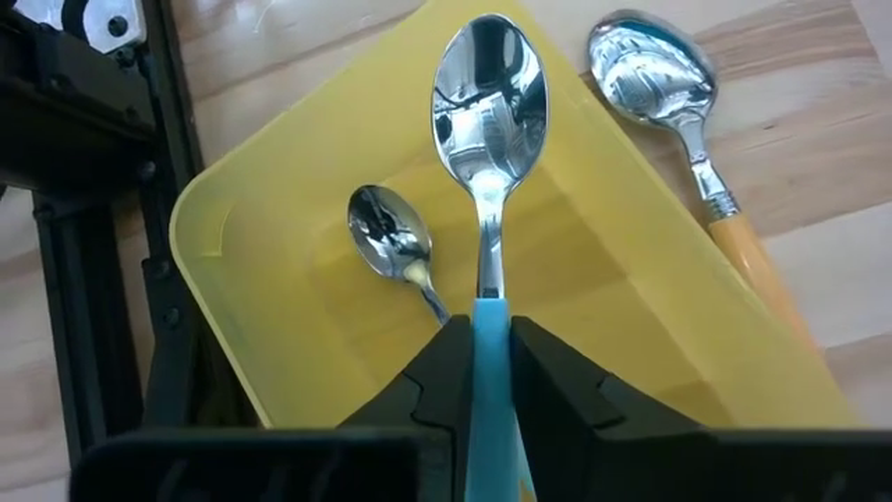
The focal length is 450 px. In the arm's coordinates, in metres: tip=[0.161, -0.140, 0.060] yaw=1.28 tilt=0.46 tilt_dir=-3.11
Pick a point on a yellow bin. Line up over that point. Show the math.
Yellow bin: at (620, 276)
Going straight down, the gripper lands at: (491, 333)
Gap right in the image ≈ 0.046 m
Gap up in the image ≈ 0.016 m
Image right, in the arm's axes = (cos(yaw), sin(yaw)) = (cos(1.28), sin(1.28)) = (0.287, 0.958)
Image up, in the arm's axes = (-sin(yaw), cos(yaw)) = (-0.958, 0.287)
Move = gap right · image right + gap up · image up = 0.046 · (0.287, 0.958) + 0.016 · (-0.958, 0.287) = (-0.002, 0.049) m
Target = tip + move = (0.161, -0.140) + (-0.002, 0.049) = (0.159, -0.091) m
Length of the move = √((-0.002)² + 0.049²) = 0.049 m
Lined up before the move (within 0.02 m)? 0.049 ≥ 0.02, so no
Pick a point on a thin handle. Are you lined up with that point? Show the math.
Thin handle: at (735, 237)
Going straight down, the gripper lands at: (491, 333)
Gap right in the image ≈ 0.086 m
Gap up in the image ≈ 0.030 m
Image right, in the arm's axes = (cos(yaw), sin(yaw)) = (cos(1.28), sin(1.28)) = (0.287, 0.958)
Image up, in the arm's axes = (-sin(yaw), cos(yaw)) = (-0.958, 0.287)
Move = gap right · image right + gap up · image up = 0.086 · (0.287, 0.958) + 0.030 · (-0.958, 0.287) = (-0.004, 0.091) m
Target = tip + move = (0.161, -0.140) + (-0.004, 0.091) = (0.157, -0.049) m
Length of the move = √((-0.004)² + 0.091²) = 0.091 m
Lined up (within 0.02 m)? 0.091 ≥ 0.02, so no
